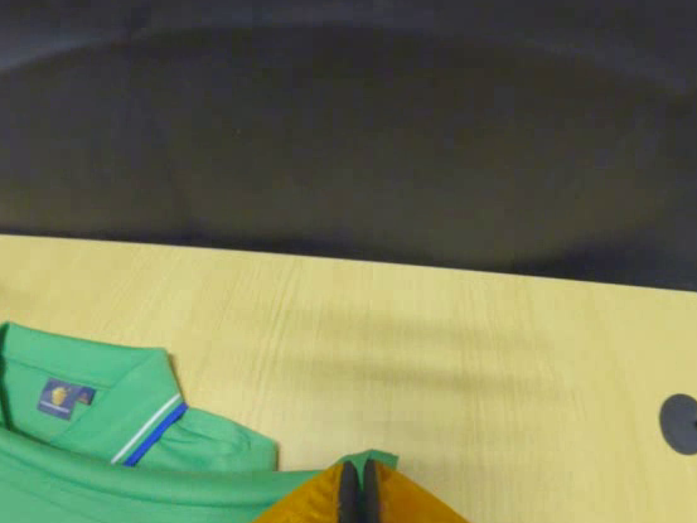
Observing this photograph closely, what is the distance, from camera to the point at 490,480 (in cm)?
17.2

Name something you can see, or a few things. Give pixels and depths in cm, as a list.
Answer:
- collar (76, 400): 19.1 cm

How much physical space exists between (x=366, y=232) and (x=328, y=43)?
150 millimetres

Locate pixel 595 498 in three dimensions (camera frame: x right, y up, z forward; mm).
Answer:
(138, -146, 156)

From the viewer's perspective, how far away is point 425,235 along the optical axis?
0.925 ft

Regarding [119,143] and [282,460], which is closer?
[282,460]

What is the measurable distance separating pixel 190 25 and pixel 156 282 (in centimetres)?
20.1

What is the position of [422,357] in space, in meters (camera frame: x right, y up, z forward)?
(0.045, -0.065, 0.235)

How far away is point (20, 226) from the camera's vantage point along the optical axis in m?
0.303

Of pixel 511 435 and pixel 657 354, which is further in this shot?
pixel 657 354

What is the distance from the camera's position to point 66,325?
23.7 centimetres

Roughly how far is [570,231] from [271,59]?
235 millimetres

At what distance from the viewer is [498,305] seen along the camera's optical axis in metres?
0.269

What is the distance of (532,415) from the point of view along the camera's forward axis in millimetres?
203

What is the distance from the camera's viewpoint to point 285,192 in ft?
0.864

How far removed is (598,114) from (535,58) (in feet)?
0.182

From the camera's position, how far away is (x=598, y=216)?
24.8 centimetres

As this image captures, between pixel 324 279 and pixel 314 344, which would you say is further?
pixel 324 279
